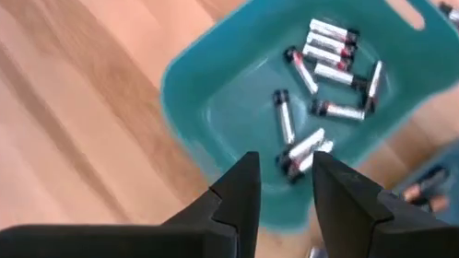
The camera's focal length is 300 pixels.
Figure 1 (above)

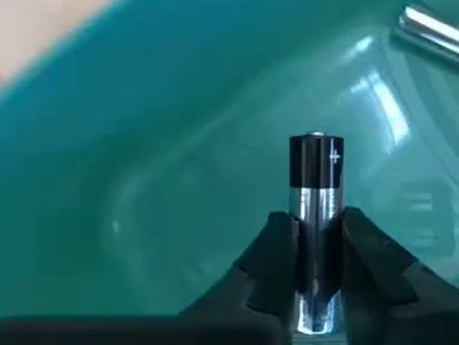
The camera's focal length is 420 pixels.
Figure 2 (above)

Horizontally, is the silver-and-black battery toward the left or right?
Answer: right
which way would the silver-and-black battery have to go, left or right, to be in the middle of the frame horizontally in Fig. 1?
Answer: left
